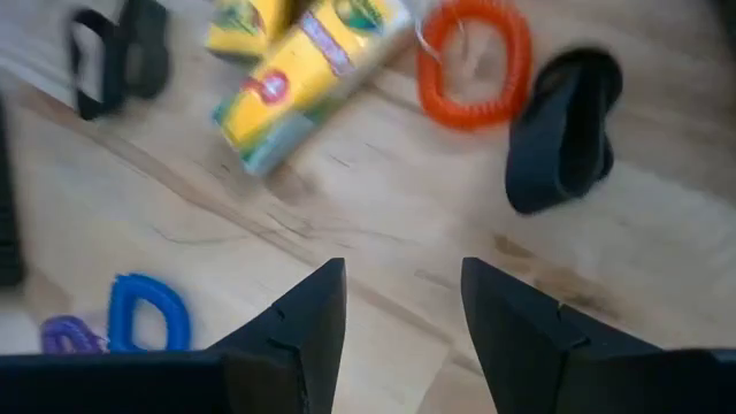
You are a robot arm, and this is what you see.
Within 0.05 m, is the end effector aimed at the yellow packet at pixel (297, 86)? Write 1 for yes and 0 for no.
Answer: 0
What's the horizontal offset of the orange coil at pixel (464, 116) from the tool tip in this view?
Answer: About 0.024 m right, I think.
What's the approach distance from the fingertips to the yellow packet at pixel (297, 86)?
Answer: Looks like 0.067 m.
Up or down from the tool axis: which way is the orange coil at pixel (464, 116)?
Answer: It's up in the gripper's frame.
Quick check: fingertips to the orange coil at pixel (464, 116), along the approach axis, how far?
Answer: 0.056 m from the fingertips.
